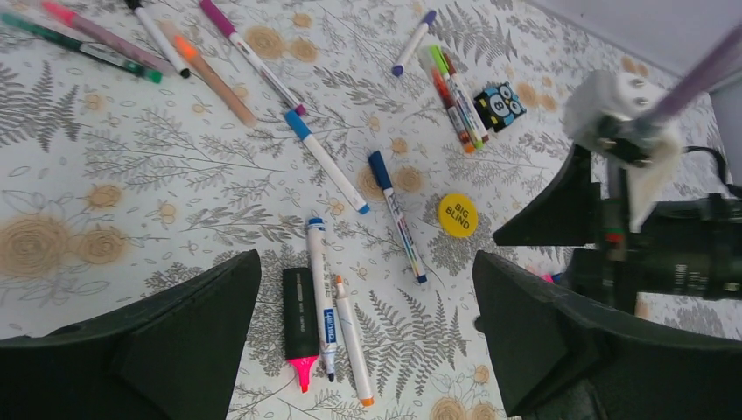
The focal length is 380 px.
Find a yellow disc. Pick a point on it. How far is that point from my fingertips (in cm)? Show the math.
Where the fingertips would meet: at (367, 261), depth ≈ 14.9 cm
Yellow disc: at (457, 214), depth ≈ 41.2 cm
Forward = object depth − fingertip depth = 41.2 − 14.9 = 26.3 cm
Right of the fingertips ≈ 9.4 cm
Down from the fingertips ≈ -1.8 cm
Total distance = √(forward² + right² + down²) = √(26.3² + 9.4² + (-1.8)²) = 28.0 cm
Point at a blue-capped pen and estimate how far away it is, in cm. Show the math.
Pixel: (374, 157)
Edges: (372, 153), (424, 281)
Apparent size = √((424 − 372)² + (281 − 153)²) = 138 px
Real size ≈ 13.9 cm
Distance = focal length × real size / apparent size = 380 × 13.9 / 138 = 38.3 cm
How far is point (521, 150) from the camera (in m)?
0.490
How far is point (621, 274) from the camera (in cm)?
20.5
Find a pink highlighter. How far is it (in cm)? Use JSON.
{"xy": [88, 30], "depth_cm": 31.1}
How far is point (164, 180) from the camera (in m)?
0.308
